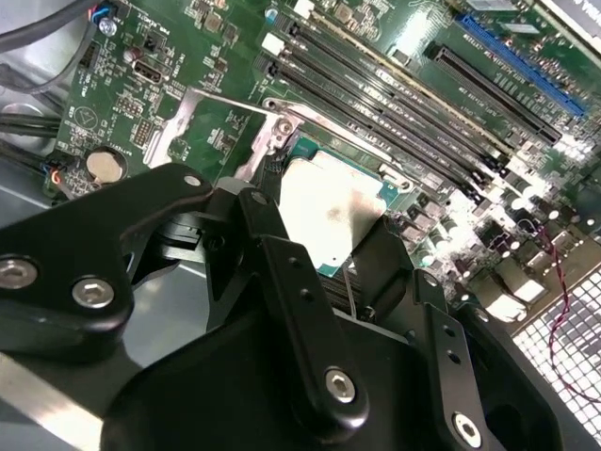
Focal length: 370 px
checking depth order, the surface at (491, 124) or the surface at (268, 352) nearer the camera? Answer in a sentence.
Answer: The surface at (268, 352) is closest.
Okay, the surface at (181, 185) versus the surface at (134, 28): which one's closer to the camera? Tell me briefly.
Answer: The surface at (181, 185), by the look of it.
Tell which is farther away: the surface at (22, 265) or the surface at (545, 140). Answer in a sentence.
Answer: The surface at (545, 140), it's more distant.
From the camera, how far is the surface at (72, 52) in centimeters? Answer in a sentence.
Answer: The camera is 19.9cm from the surface at (72, 52).
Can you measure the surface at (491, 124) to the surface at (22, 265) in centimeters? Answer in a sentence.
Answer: They're about 22.5cm apart.
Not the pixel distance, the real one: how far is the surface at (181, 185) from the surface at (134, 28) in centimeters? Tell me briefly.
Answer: roughly 12.7cm
